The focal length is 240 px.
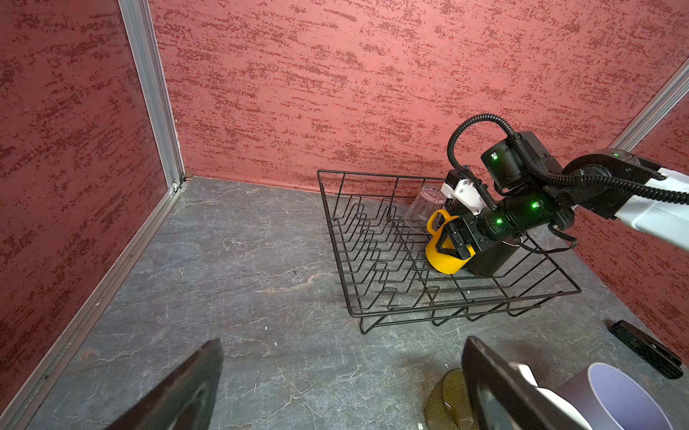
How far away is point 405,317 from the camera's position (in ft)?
1.501

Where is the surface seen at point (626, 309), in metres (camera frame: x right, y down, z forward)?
(0.711, 0.223, 0.603)

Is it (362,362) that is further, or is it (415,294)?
(415,294)

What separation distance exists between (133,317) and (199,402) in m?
0.394

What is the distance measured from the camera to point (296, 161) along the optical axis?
0.654m

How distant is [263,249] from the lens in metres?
0.503

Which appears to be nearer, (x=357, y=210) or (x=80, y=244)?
(x=80, y=244)

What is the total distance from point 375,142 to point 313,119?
0.553 ft

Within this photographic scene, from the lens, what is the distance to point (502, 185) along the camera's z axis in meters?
0.367

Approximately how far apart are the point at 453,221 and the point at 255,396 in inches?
15.94

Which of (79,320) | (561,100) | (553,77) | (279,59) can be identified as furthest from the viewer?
(561,100)

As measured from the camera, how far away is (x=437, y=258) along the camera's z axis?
511mm

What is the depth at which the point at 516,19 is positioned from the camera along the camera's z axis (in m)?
0.491

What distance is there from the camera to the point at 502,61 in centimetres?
53.8

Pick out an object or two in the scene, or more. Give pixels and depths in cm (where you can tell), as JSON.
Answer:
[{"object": "black mug", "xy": [492, 259], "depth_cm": 51.6}, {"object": "clear glass", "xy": [425, 211]}, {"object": "yellow mug", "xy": [443, 261], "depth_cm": 50.5}]

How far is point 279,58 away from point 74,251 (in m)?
0.476

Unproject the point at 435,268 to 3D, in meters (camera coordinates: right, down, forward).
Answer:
(0.203, 0.112, 0.526)

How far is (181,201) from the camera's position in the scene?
1.812ft
